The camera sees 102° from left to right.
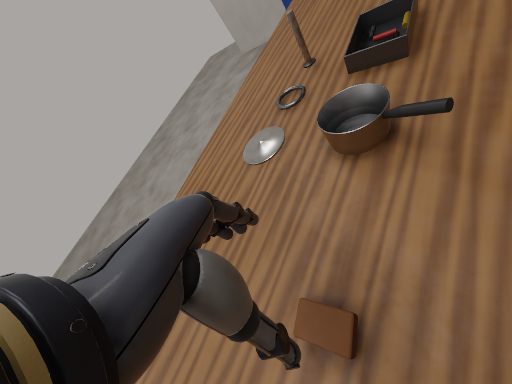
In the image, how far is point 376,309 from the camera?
322 millimetres

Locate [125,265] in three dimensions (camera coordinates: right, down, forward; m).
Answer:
(-0.047, 0.026, 0.074)

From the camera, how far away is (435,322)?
0.281 meters

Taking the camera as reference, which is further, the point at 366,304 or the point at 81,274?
the point at 366,304

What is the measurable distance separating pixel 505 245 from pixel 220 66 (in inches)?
205.55

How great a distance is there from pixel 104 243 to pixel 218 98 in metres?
2.908

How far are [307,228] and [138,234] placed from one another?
409 millimetres

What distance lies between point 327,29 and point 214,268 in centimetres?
113.9

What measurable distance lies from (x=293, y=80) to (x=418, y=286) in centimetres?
79.4

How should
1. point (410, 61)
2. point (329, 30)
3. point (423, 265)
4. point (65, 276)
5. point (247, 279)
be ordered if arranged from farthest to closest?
1. point (65, 276)
2. point (329, 30)
3. point (410, 61)
4. point (247, 279)
5. point (423, 265)

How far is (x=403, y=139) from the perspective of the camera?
17.39 inches

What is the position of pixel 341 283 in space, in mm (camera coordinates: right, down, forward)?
(152, 163, 367)

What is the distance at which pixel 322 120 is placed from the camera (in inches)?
20.37

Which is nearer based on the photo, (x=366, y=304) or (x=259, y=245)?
(x=366, y=304)

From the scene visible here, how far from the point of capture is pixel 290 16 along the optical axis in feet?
2.303

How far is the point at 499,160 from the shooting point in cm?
33.3

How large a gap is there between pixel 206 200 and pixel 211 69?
5589 millimetres

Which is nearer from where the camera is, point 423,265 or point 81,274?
point 81,274

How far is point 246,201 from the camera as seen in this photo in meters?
0.615

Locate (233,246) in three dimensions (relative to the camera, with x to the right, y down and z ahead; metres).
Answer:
(-0.060, 0.146, 0.552)

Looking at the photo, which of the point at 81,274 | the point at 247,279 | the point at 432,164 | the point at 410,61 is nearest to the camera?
the point at 81,274

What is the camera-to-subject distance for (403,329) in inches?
11.58

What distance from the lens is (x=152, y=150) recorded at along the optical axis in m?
4.111
